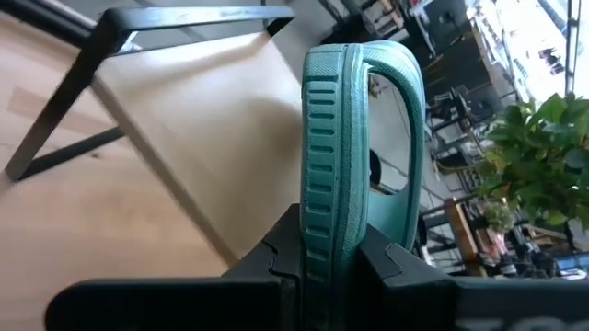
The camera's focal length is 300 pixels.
From where this photo was taken, how far away is point column 462, row 118? I need it in centimetres.
Answer:
466.6 centimeters
how far point column 462, row 118 from point column 315, row 243
I need it in centimetres.
Answer:
534.0 centimeters
depth from camera for point column 45, row 243
I need it in centimetres.
Answer:
22.2 centimeters
distance camera point column 120, row 147
I need it in centimetres.
Answer:
29.6 centimeters
Of point column 208, row 264 and point column 419, row 17, which sits deeper in the scene?
Answer:
Point column 419, row 17
What's the depth to point column 319, row 16? I need it in centimetres.
Answer:
395.5 centimeters
How far away from the viewer does point column 315, row 243 sit? I need it in centimetres.
Answer:
7.7 centimeters
Roughly how far is point column 208, row 264 from point column 319, row 16 in the actual scene? I need it in centimetres.
Answer:
423.4 centimeters
